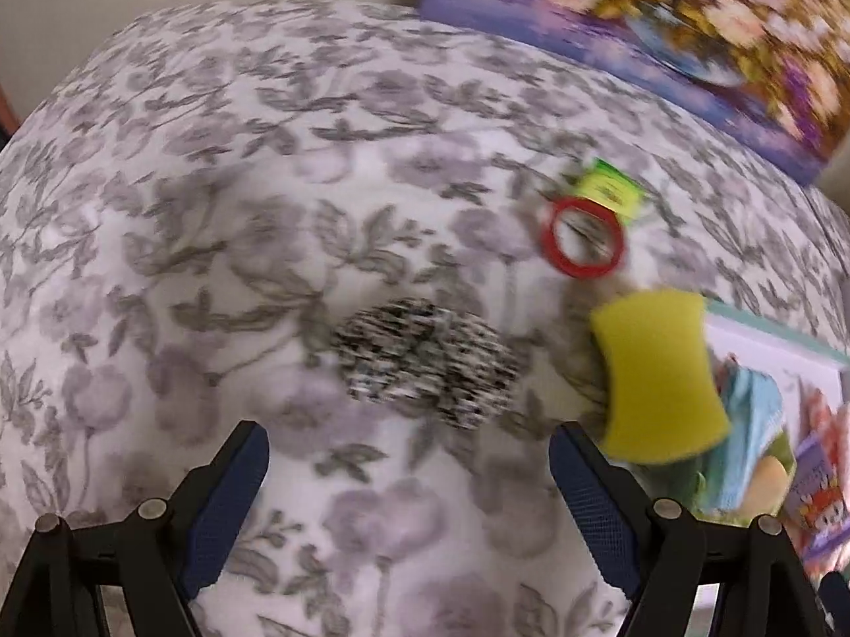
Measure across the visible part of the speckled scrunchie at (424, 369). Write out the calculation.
Physical span ~ 10.1 cm
Opposite edges: (334, 331), (516, 389)
Span in pixels = sqrt((516 - 334)**2 + (389 - 331)**2) = 191 px
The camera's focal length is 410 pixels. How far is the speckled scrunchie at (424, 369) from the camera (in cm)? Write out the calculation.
Depth = focal length * physical span / span in pixels = 410 * 10.1 / 191 = 21.7 cm
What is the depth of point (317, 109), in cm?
31.2
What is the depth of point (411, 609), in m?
0.177
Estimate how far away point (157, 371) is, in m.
0.219
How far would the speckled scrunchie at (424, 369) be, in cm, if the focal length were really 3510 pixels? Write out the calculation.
Depth = focal length * physical span / span in pixels = 3510 * 10.1 / 191 = 185.6 cm
